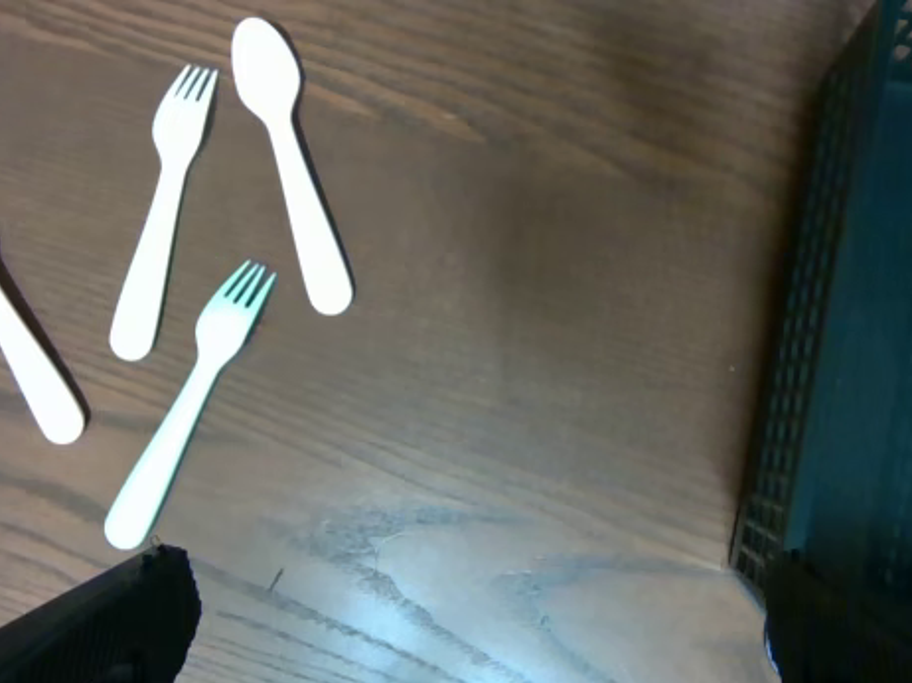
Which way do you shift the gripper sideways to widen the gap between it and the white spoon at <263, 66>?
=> right
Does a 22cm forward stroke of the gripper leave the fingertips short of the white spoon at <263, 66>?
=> yes
